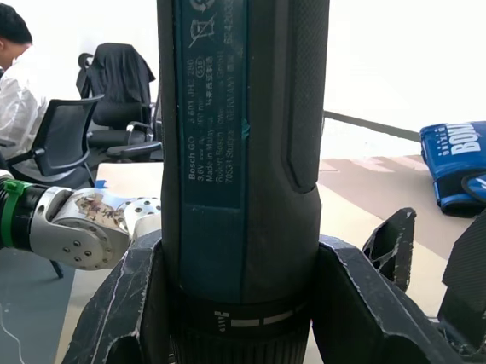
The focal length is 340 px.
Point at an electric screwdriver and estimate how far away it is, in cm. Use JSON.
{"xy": [242, 61], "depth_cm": 5.9}
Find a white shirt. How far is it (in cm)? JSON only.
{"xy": [28, 110], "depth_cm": 138.0}
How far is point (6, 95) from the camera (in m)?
1.348
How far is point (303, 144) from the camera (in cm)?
6.5
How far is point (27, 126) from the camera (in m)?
1.408
